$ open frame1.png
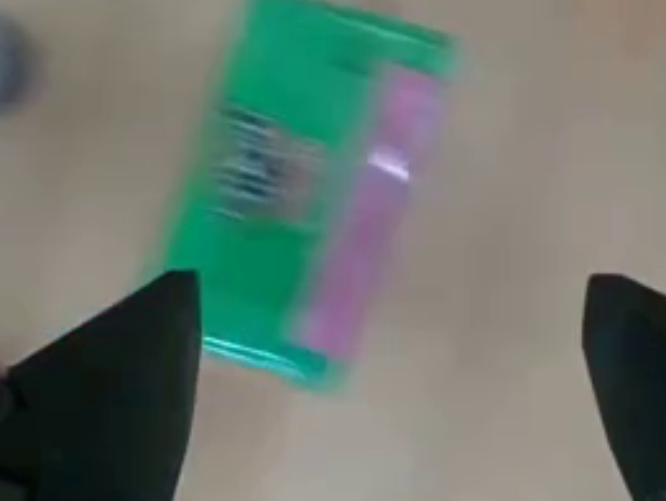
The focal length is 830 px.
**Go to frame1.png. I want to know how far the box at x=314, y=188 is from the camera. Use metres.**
0.148 m.

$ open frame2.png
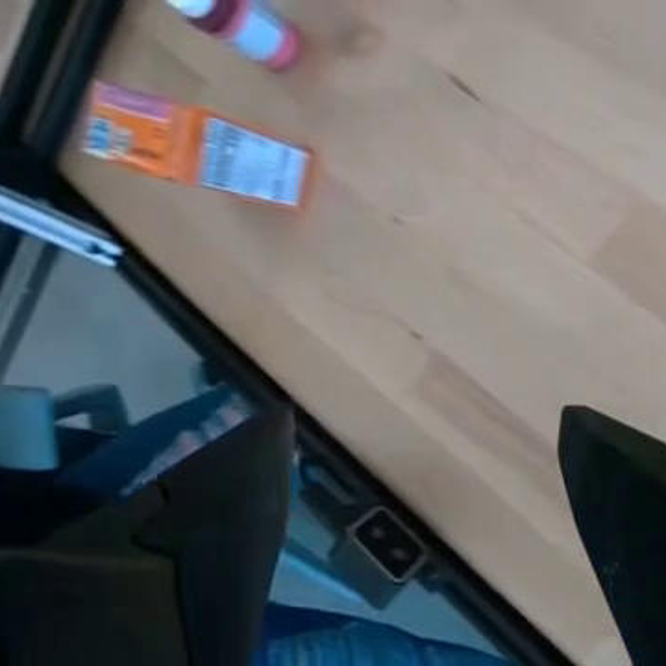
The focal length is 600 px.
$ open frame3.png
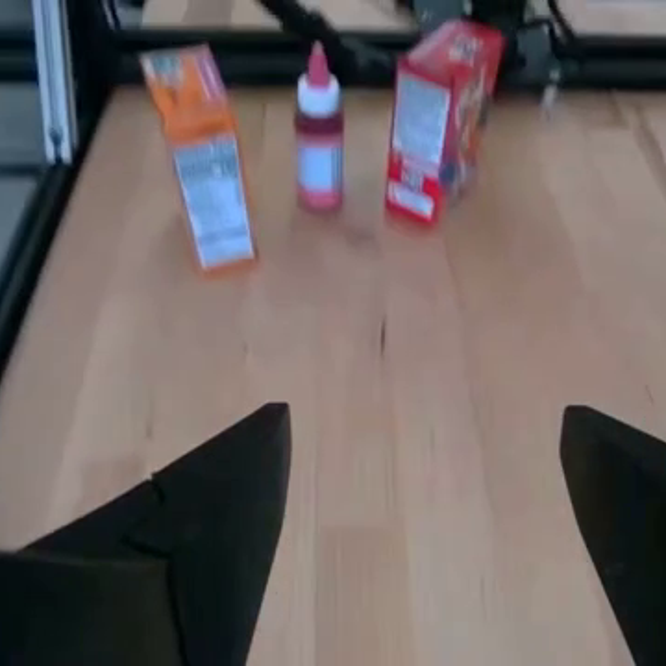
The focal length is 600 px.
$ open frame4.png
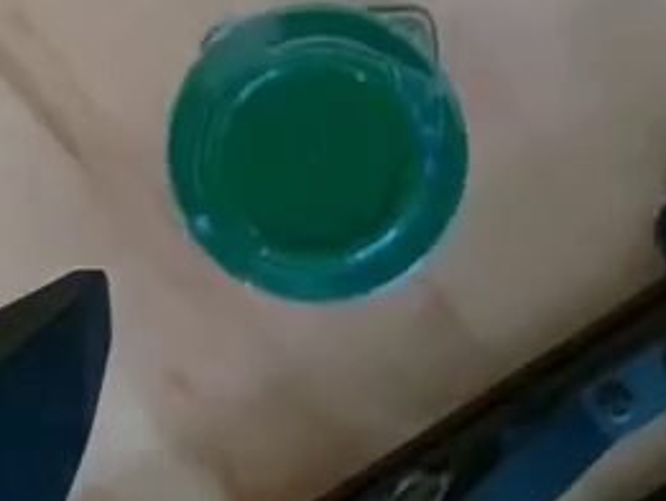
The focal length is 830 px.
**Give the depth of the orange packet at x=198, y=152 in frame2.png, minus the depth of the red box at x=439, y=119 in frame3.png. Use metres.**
-0.063 m.

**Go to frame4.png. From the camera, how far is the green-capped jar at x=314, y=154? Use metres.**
0.123 m.

